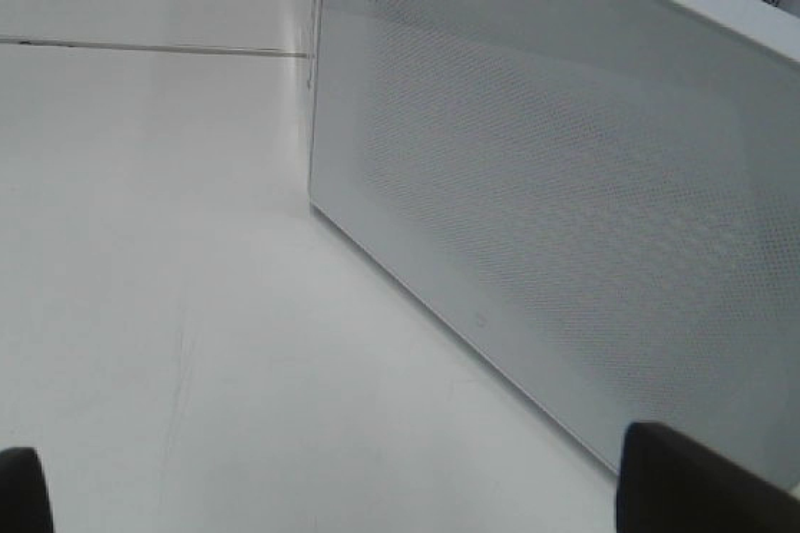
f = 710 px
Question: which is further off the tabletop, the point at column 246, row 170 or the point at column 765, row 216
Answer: The point at column 765, row 216

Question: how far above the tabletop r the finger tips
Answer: 27.2 cm

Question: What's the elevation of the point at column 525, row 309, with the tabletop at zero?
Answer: 7.2 cm

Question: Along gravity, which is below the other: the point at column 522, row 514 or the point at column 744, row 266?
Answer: The point at column 522, row 514

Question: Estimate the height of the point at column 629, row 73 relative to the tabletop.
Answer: 22.8 cm

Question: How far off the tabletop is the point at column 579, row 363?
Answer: 6.5 cm

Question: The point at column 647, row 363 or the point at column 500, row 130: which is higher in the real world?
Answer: The point at column 500, row 130

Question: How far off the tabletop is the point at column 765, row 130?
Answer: 23.4 cm

